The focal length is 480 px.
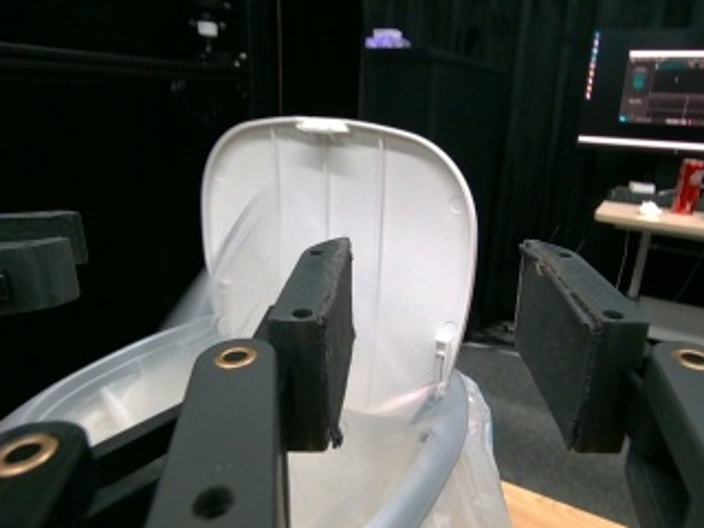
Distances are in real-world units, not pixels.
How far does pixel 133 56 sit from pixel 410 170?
3.564 ft

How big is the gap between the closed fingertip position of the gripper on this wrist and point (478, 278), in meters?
1.988

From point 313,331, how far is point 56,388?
22.9 cm

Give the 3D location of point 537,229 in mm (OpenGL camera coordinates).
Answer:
(773, 142, -1922)

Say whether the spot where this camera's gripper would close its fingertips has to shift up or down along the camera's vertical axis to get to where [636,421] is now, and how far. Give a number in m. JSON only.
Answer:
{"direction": "down", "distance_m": 0.017}

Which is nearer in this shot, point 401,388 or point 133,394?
point 401,388

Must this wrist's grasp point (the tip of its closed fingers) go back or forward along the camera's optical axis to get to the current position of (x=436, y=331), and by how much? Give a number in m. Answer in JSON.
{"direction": "forward", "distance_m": 0.121}

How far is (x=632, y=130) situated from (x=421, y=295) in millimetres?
1549

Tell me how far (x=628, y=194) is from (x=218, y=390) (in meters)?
1.598

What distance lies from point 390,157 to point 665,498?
0.188 meters

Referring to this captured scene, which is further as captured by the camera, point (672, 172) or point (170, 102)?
point (672, 172)

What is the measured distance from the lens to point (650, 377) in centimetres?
6.4

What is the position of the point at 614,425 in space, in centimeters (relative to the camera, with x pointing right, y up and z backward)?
(4.2, -2.6, -7.3)

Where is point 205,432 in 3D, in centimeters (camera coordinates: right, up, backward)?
(-1.7, -1.9, -5.7)

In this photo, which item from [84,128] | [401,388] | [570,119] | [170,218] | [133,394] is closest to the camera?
[401,388]

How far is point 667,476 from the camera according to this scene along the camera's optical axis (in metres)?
0.061

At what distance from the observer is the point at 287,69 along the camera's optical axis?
1.369 meters

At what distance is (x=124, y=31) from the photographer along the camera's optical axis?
1075mm

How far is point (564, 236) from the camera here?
1.847 meters

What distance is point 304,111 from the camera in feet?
4.539

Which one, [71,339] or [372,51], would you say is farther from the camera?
[372,51]

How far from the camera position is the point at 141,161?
1196mm

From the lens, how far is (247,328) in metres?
0.302

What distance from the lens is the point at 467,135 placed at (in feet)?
5.244

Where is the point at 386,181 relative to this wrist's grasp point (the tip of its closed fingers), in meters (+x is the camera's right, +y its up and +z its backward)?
(-0.003, 0.046, -0.120)

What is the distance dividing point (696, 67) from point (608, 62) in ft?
0.806

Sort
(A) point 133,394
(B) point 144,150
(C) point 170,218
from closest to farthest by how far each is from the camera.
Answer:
1. (A) point 133,394
2. (B) point 144,150
3. (C) point 170,218
